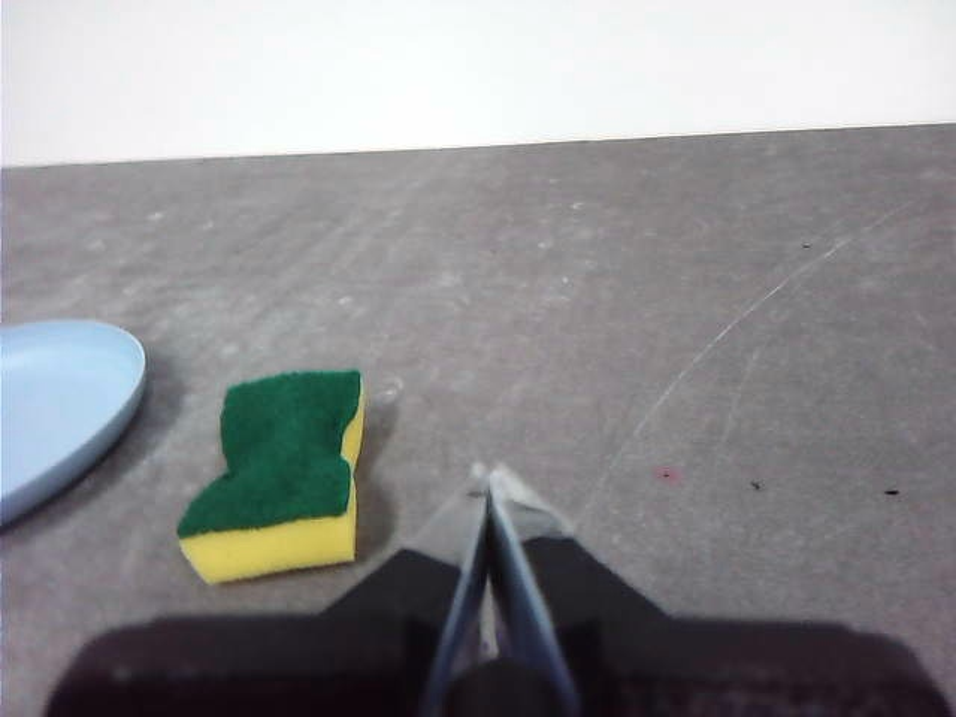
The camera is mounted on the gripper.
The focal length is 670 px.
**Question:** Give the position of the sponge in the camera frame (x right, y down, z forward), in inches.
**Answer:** -3.3, 2.4, 10.5

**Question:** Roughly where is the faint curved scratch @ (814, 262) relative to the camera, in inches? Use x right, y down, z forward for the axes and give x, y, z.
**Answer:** 8.7, -2.5, 18.2

